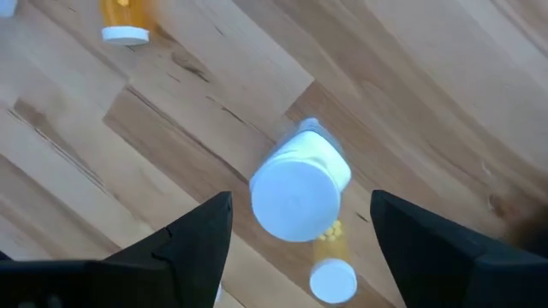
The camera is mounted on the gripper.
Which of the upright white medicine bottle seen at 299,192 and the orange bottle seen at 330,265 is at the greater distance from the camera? orange bottle
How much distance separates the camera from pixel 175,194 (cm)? 22.8
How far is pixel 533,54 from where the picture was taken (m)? 0.171
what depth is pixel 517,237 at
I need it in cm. 20.3
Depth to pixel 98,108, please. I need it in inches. 8.5
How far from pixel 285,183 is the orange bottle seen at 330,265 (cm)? 7.3
